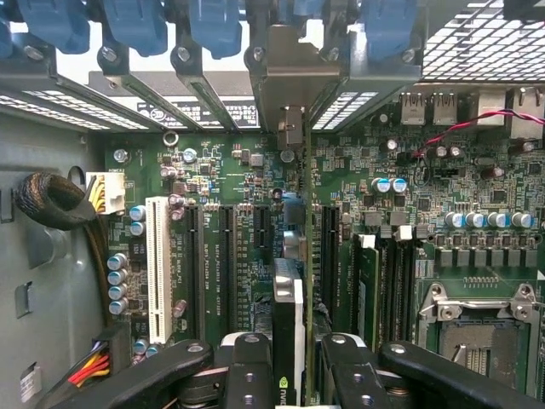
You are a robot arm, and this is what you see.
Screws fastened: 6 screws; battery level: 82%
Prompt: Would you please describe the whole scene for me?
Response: The photo looks into an open metal computer case with a green circuit board covered in slots, capacitors and connectors. Blue plastic clips line the top, and bundles of coloured wires sit on the left. Black gripper fingers reach in from the bottom, around a card standing in the middle.

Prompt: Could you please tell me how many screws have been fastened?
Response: 6 screws have been fastened.

Prompt: Depth estimate for the point at (87, 359), please. Give it in meters. Roughly is fine.
Response: 0.18 metres

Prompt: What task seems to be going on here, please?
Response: Inserting or removing a computer card

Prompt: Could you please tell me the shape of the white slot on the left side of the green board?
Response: It is a long, narrow rectangle.

